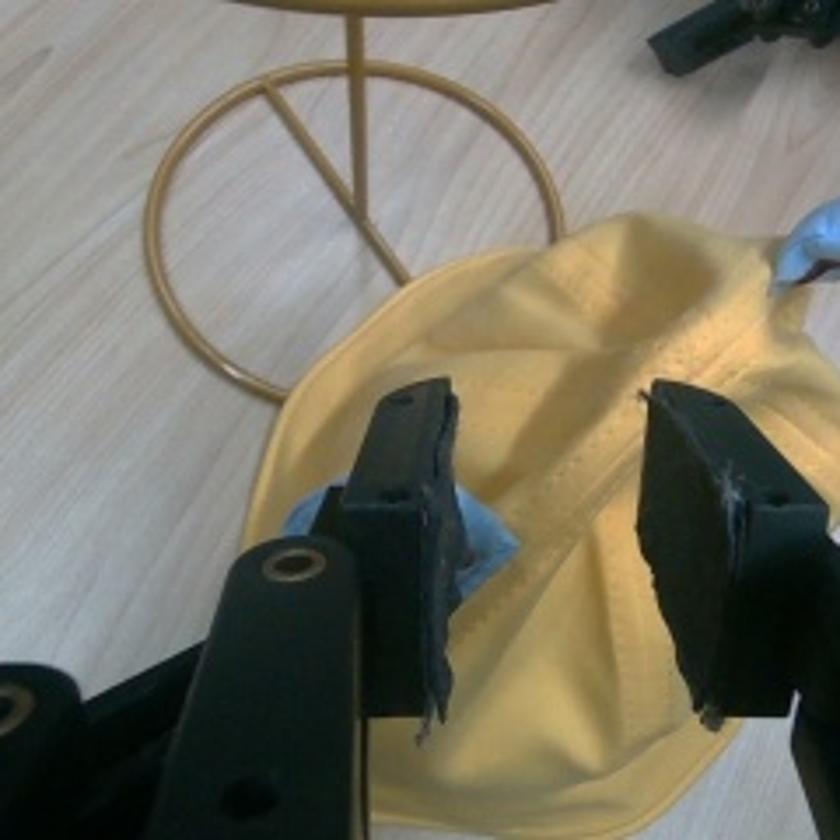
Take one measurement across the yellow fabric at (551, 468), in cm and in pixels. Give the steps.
Real size ≈ 18.8 cm
Edges: (459, 265), (693, 778)
Size in the image = √((693 - 459)² + (778 - 265)²) = 564 px
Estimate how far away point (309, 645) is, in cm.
6.2
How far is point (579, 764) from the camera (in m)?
0.177
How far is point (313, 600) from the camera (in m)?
0.067
